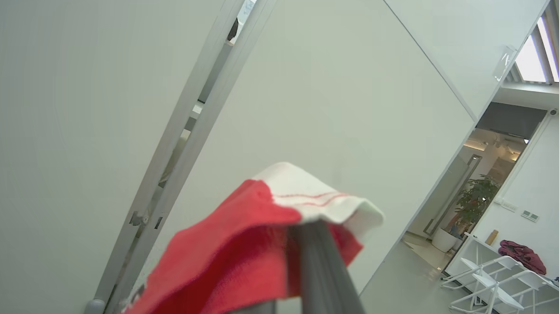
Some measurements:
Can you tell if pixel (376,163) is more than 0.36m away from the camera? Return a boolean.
True
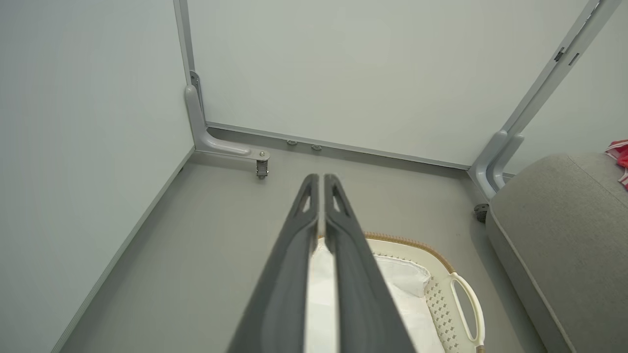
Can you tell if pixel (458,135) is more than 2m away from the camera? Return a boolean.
False
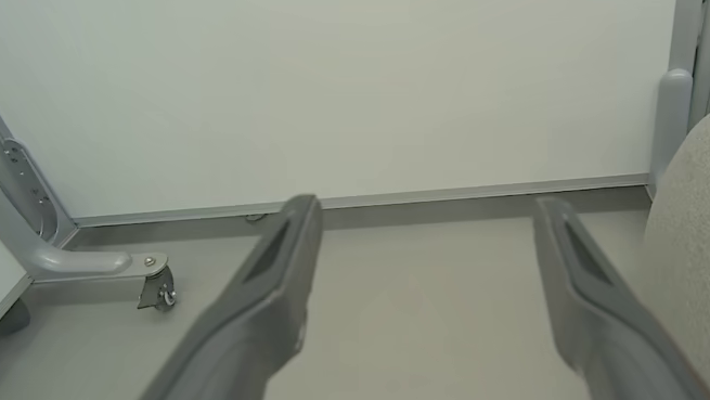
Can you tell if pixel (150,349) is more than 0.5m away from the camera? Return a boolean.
True
